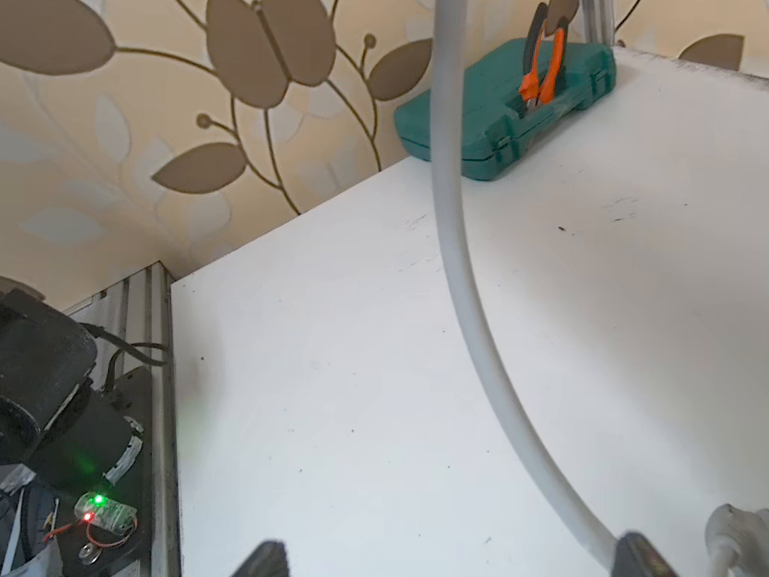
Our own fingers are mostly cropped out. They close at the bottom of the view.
Along the gripper's pointing direction, the plug at [759, 543] lies ahead of the fingertips by 0.10 m.
From the hand's current position, the plug at [759, 543] is to the right.
